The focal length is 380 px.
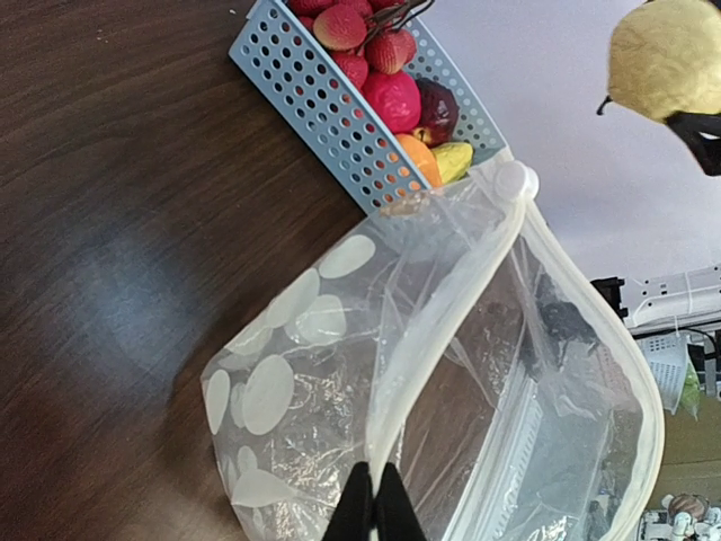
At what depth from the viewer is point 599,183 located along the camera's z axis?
585mm

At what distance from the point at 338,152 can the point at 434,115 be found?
0.128 meters

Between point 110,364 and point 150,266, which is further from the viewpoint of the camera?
point 150,266

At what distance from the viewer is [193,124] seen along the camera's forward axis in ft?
0.815

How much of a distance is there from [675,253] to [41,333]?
901 mm

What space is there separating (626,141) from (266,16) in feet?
1.920

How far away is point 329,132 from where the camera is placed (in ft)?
0.969

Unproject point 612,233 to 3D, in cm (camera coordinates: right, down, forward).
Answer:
(47.4, -9.4, 63.5)

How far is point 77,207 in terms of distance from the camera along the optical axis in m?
0.182

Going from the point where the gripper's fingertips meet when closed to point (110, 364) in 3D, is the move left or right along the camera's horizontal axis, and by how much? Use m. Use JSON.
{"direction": "left", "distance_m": 0.152}

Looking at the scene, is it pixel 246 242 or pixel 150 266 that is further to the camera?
pixel 246 242

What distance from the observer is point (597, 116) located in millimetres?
512

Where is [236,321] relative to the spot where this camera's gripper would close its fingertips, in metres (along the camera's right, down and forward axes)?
(-0.092, -0.026, 0.153)

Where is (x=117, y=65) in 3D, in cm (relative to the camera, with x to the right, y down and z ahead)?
(-18.8, -16.1, 20.8)

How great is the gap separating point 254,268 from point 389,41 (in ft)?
0.695

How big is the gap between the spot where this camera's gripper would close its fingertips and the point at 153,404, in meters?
0.168

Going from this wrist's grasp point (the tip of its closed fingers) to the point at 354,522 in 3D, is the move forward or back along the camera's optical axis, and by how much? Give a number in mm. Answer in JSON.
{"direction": "back", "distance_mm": 29}

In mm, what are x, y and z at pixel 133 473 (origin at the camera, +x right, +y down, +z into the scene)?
(-140, 114, 175)

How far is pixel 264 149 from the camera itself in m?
0.289

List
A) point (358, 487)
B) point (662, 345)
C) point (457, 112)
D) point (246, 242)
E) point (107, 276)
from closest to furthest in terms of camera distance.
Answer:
point (358, 487), point (107, 276), point (246, 242), point (457, 112), point (662, 345)

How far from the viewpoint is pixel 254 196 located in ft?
0.902

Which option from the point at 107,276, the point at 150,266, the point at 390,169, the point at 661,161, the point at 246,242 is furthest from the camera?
the point at 661,161

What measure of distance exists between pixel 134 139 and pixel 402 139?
0.221m

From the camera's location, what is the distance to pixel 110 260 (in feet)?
0.637

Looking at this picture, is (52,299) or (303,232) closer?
(52,299)

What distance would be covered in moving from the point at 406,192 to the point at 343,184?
6.2 cm

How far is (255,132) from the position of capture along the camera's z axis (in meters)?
0.286
